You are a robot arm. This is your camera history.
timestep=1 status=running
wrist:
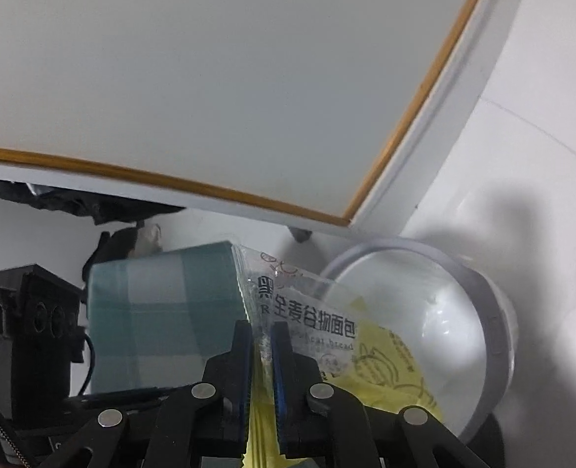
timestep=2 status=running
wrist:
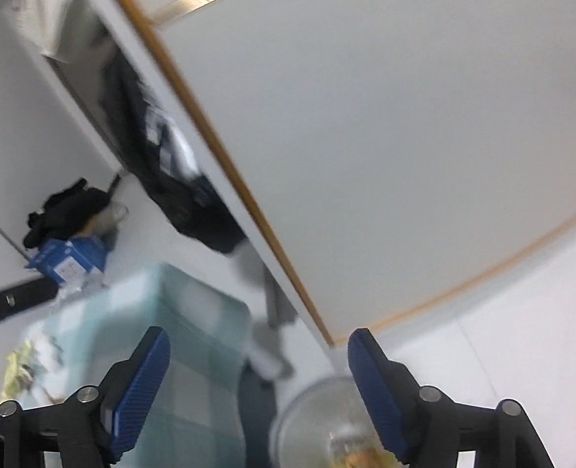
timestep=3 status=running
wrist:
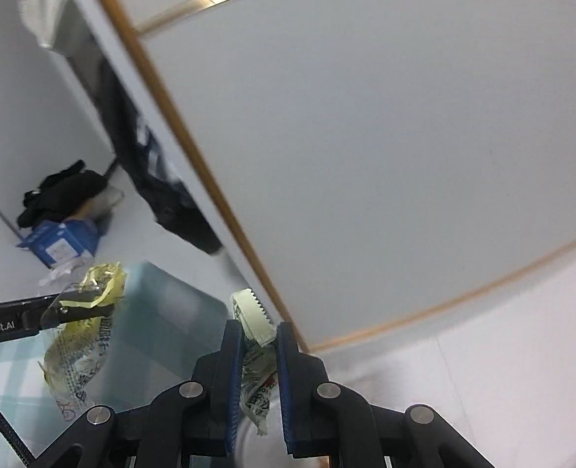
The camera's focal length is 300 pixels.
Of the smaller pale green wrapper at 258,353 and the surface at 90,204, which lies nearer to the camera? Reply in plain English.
Of the smaller pale green wrapper at 258,353 and the surface at 90,204, the lower depth value goes to the smaller pale green wrapper at 258,353.
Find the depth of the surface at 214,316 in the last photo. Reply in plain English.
The estimated depth of the surface at 214,316 in the last photo from the camera is 503 millimeters.
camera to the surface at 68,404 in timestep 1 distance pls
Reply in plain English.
Looking through the camera, the surface at 68,404 in timestep 1 is about 101 millimeters away.
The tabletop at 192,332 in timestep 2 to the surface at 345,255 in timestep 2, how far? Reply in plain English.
Between the tabletop at 192,332 in timestep 2 and the surface at 345,255 in timestep 2, the distance is 230 millimeters.
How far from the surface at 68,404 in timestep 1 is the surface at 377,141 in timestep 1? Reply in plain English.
Between the surface at 377,141 in timestep 1 and the surface at 68,404 in timestep 1, the distance is 362 millimeters.
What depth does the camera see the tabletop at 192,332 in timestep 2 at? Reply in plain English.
The camera is separated from the tabletop at 192,332 in timestep 2 by 386 millimeters.
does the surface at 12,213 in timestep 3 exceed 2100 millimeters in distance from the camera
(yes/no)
No.
